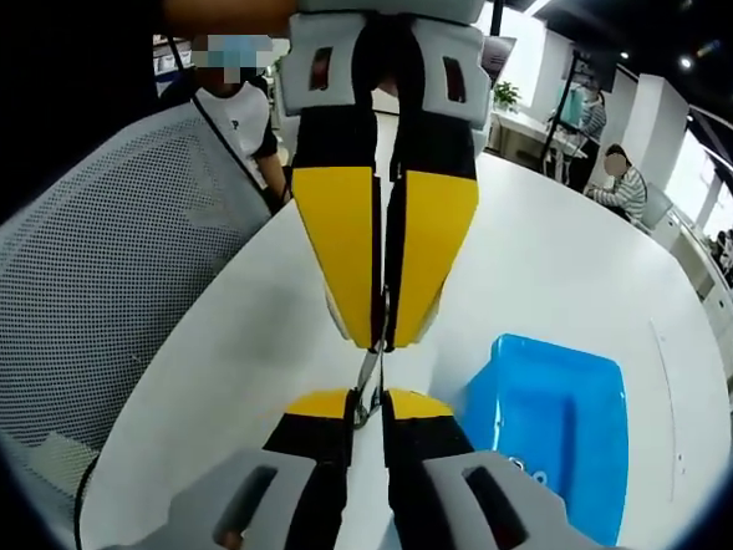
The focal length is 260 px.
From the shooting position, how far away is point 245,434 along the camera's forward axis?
0.129 metres

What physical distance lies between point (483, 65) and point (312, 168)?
2.760 feet

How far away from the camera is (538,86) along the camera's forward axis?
2435 millimetres

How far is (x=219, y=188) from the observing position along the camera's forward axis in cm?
22.8

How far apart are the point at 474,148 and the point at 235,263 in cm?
22.6

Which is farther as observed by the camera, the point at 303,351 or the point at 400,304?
the point at 303,351

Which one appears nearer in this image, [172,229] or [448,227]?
[448,227]

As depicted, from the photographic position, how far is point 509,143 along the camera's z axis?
2187mm

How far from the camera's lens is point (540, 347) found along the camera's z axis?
0.436ft

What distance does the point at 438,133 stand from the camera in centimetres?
6.5

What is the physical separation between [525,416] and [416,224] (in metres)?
0.177

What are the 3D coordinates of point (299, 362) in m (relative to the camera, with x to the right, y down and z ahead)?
(-0.046, 0.060, 0.170)

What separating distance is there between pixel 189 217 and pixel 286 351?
158 mm

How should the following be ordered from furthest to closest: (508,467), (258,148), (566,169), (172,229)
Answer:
(566,169)
(258,148)
(172,229)
(508,467)

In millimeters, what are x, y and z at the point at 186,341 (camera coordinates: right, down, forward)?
(-140, 52, 165)

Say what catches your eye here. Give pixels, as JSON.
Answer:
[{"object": "tweezers", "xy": [372, 368]}]

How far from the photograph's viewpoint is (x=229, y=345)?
0.171 m

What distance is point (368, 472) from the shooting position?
12.3cm
